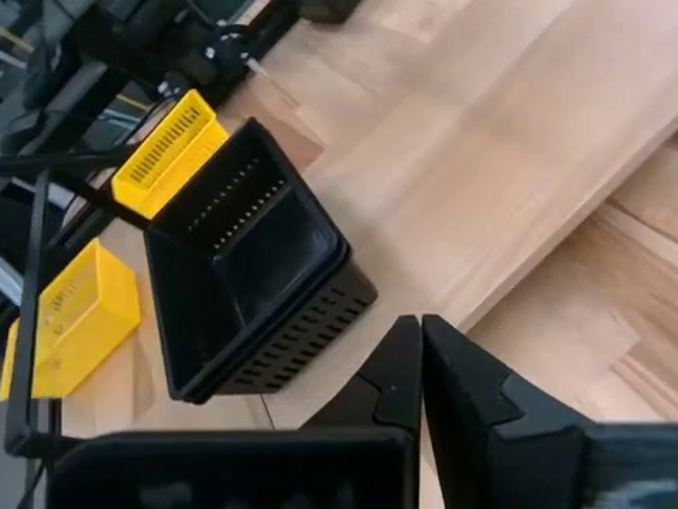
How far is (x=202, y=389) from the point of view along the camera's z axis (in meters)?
0.23

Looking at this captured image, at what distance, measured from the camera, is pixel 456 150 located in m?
0.29

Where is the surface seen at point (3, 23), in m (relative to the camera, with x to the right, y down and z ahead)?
(-2.241, -1.551, 3.264)

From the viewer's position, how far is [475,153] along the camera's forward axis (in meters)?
0.28

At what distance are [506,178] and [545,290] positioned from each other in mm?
68

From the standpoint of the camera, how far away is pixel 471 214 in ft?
0.84

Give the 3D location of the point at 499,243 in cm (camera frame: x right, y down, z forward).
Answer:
(8.6, -0.6, 23.7)

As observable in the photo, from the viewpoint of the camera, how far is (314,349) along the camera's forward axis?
26.4 cm

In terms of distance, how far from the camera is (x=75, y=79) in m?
1.02

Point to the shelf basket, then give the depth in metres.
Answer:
(250, 289), 0.324 metres

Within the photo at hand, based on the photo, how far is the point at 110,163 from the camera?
667 millimetres

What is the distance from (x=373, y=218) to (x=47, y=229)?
182 millimetres

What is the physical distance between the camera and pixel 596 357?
8.75 inches

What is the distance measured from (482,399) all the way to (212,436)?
0.137 ft

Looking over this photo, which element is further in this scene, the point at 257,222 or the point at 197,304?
the point at 257,222

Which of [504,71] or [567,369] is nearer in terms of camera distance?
[567,369]

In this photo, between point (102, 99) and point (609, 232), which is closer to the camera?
point (609, 232)

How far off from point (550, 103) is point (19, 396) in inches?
11.25
